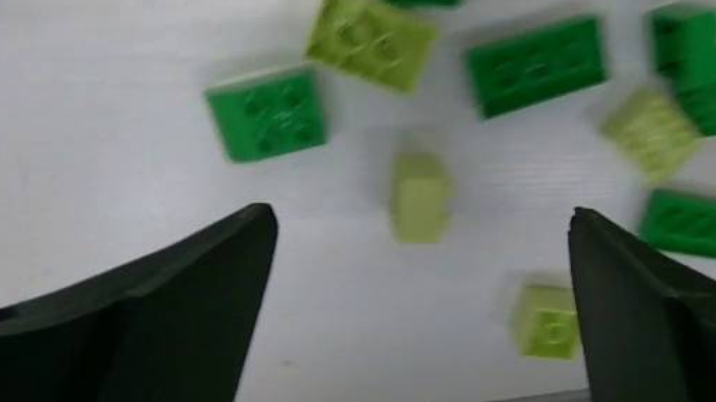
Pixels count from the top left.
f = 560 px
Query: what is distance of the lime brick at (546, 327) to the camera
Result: About 28.8 cm
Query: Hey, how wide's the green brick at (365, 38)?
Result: About 3.1 cm
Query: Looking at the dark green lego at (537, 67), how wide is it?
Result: About 3.1 cm
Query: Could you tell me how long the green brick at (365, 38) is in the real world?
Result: About 4.5 cm
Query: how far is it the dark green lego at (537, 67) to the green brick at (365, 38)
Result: About 7.8 cm
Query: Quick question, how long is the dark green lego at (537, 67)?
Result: About 6.1 cm
